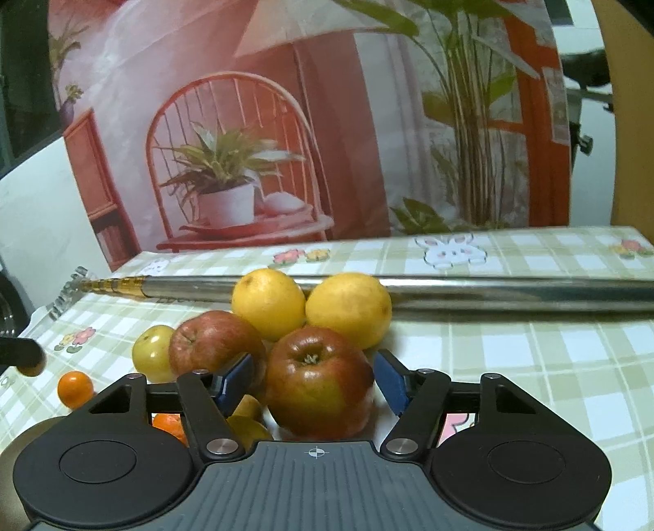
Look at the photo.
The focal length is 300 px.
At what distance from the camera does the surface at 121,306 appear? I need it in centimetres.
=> 37.5cm.
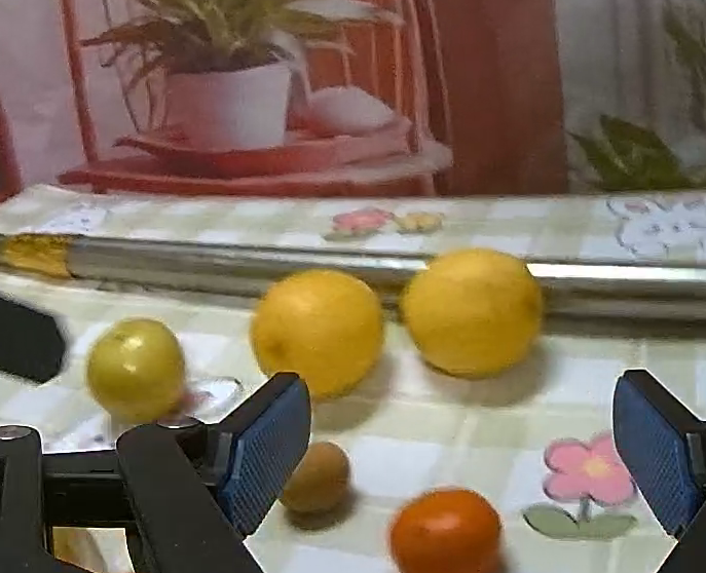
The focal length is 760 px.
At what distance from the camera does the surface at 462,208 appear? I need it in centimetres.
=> 51.1cm.
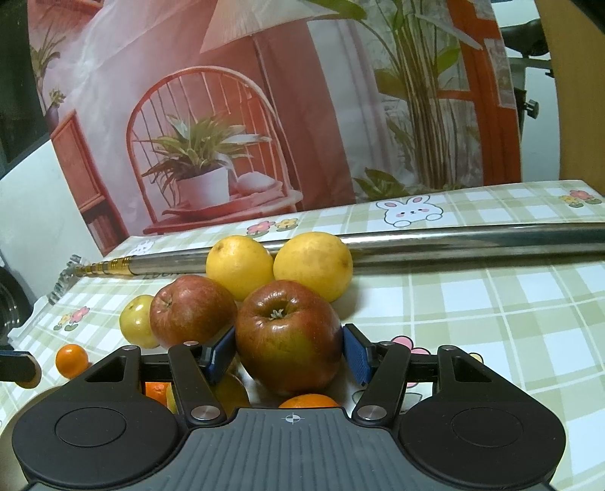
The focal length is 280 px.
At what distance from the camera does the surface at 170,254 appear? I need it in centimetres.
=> 33.4cm.
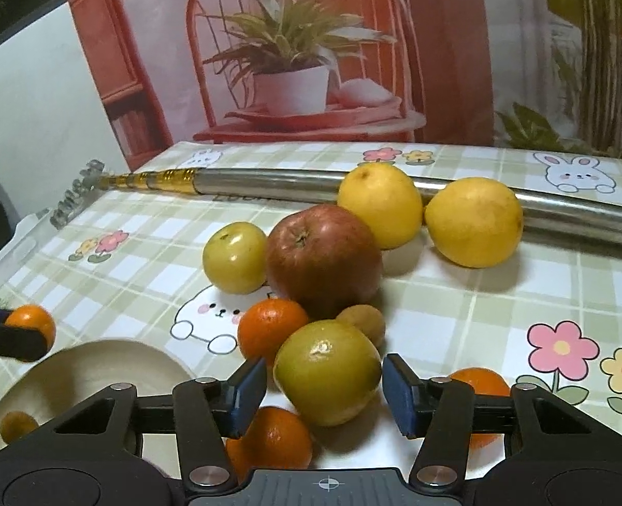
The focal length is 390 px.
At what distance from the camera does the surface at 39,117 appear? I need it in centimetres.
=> 111.8cm.
